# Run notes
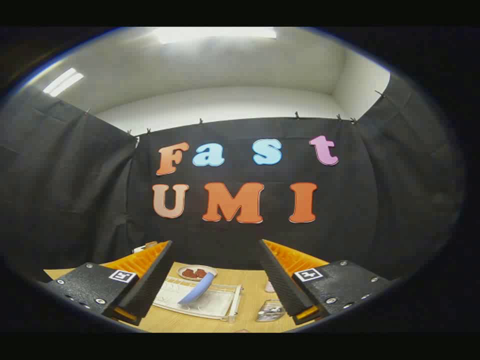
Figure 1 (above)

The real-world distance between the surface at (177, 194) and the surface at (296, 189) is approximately 76.3 centimetres.
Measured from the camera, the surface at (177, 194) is 78.2 centimetres away.
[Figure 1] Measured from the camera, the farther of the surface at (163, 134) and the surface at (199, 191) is the surface at (163, 134).
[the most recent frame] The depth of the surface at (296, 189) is 73.7 centimetres.
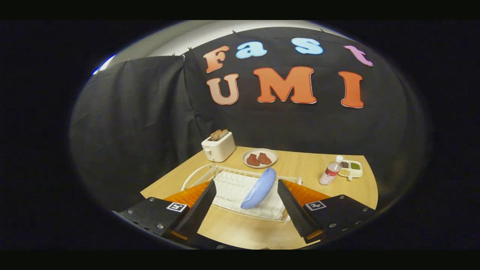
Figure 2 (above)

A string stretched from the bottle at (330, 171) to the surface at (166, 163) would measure 133.4 centimetres.
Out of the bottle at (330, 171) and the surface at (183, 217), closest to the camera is the surface at (183, 217).
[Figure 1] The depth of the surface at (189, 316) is 22.8 centimetres.
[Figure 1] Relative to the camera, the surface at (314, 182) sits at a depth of 74.1 centimetres.
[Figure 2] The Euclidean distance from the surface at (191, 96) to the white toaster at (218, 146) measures 70.5 centimetres.
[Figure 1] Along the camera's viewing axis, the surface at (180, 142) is 90.8 centimetres out.
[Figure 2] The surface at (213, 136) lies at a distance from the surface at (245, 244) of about 56.7 centimetres.
